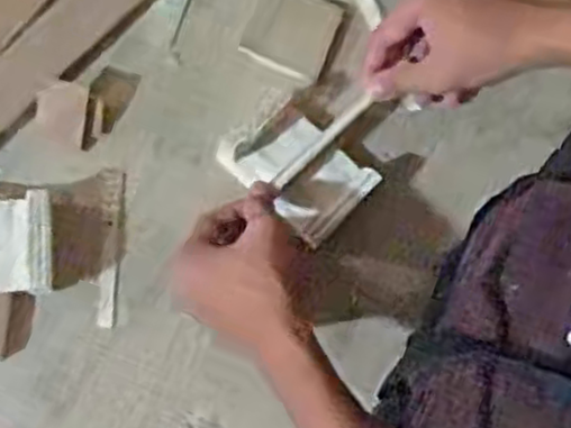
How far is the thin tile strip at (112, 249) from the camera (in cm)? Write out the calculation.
Endpoints: (117, 170), (106, 329)
Physical span: about 12.1 cm
Apparent span = sqrt((117 - 106)^2 + (329 - 170)^2) = 159 px
Focal length: about 800 px
Distance = focal length * physical span / apparent span = 800 * 12.1 / 159 = 60.9 cm
